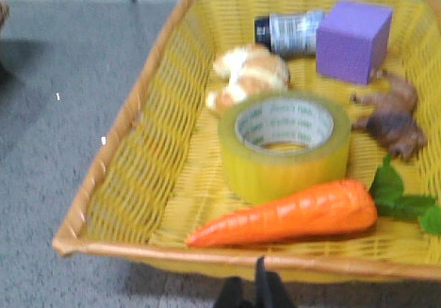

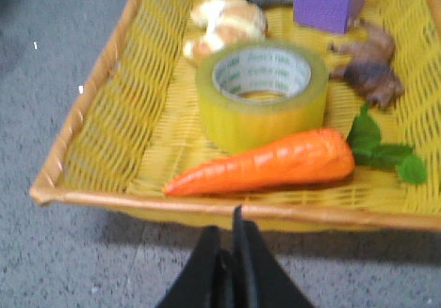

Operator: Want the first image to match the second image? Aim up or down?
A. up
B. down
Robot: B
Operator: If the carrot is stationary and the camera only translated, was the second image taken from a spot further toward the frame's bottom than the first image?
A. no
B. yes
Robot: B
